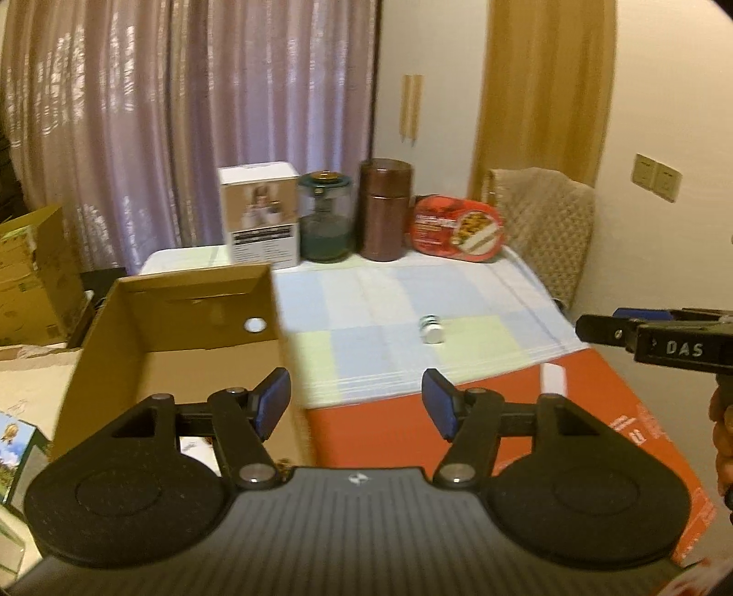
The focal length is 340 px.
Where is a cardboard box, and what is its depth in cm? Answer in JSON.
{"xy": [258, 195], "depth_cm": 55.4}
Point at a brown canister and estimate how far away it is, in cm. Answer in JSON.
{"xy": [385, 180], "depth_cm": 62.5}
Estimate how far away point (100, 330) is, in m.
0.299
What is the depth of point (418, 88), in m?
0.944
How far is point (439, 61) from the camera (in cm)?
80.0
